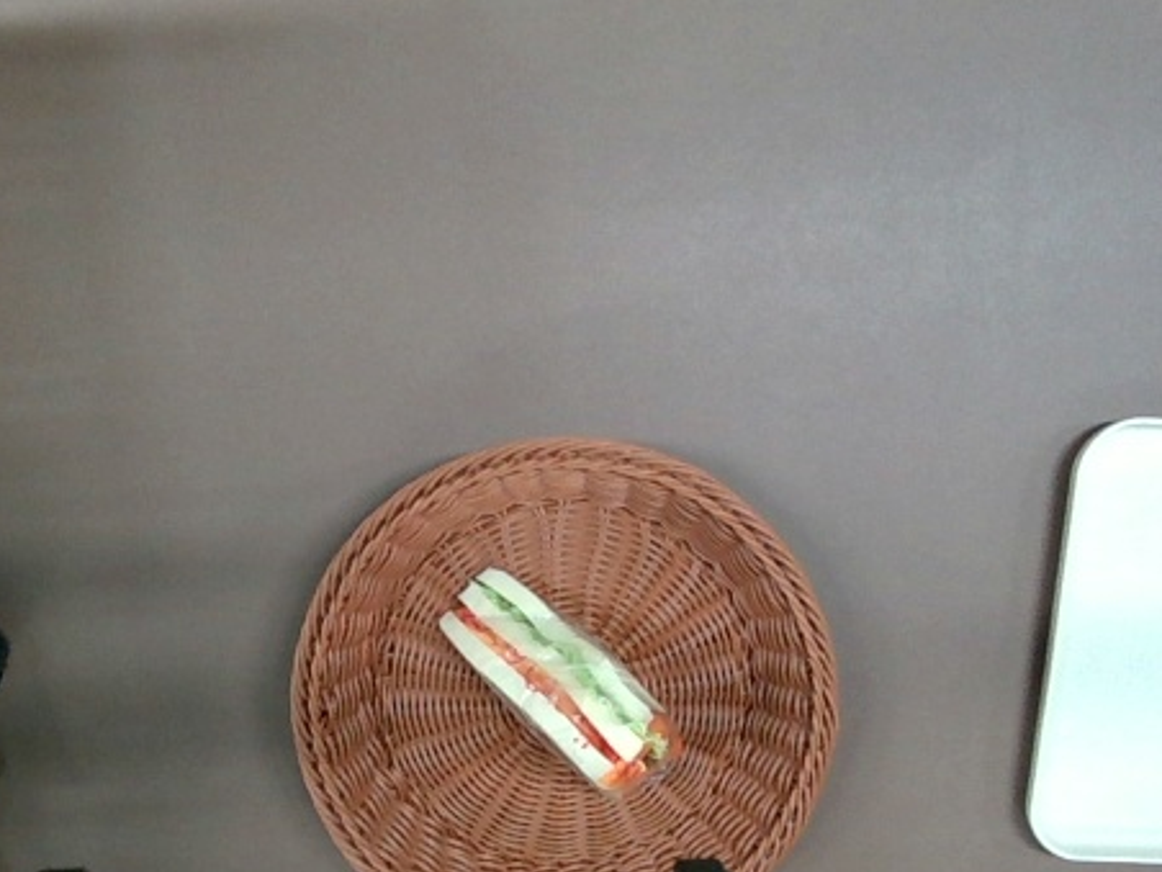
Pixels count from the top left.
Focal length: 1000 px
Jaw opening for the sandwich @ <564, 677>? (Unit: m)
Close to 0.051 m.
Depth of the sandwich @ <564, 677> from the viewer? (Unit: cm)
Depth: 48.7 cm.
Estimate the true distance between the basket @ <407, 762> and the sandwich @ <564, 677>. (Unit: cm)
Somewhere around 14.6 cm.
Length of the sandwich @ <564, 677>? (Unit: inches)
Maybe 5.5 in.
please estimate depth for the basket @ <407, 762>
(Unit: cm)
Close to 58.6 cm.
